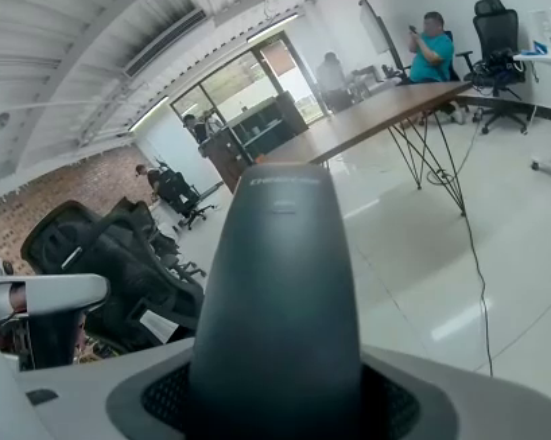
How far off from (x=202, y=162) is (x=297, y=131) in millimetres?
3153

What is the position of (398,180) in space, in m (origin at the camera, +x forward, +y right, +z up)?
(1.452, 0.964, 0.321)

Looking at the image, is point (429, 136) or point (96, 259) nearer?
point (96, 259)

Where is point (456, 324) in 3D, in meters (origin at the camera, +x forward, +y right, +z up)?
(0.562, 0.701, -0.391)

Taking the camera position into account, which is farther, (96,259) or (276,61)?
(276,61)

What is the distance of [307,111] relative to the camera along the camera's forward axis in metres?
4.634

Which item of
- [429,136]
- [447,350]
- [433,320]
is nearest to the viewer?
[447,350]

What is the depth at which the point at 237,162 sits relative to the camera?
2.090m

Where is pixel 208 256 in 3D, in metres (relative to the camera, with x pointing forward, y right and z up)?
(2.213, -0.770, -0.409)

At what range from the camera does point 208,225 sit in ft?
10.286

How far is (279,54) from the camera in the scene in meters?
4.052

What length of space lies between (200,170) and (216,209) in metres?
1.812

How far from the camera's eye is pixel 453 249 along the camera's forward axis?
2.593 ft

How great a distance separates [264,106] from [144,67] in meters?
1.798

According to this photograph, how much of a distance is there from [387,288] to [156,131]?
18.289 feet

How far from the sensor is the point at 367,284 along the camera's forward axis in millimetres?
941

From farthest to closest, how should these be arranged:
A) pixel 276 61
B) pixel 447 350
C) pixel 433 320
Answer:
pixel 276 61
pixel 433 320
pixel 447 350

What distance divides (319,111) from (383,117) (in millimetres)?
4661

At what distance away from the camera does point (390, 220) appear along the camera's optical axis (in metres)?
1.194

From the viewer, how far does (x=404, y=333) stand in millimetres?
663

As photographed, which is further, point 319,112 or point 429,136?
point 319,112

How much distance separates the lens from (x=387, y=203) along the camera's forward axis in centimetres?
132.2

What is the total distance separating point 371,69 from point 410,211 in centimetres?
342.6
